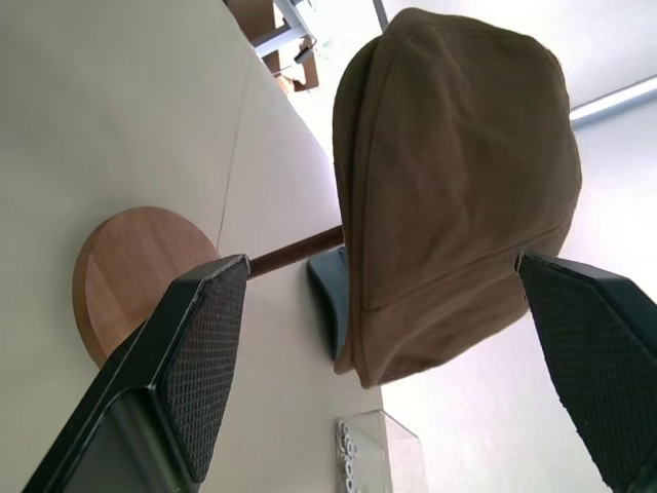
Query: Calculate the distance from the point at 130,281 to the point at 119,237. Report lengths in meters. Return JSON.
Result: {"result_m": 0.031}
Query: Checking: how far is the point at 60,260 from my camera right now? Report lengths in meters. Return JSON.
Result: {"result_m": 0.239}
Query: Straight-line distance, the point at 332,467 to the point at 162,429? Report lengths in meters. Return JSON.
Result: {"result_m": 0.454}
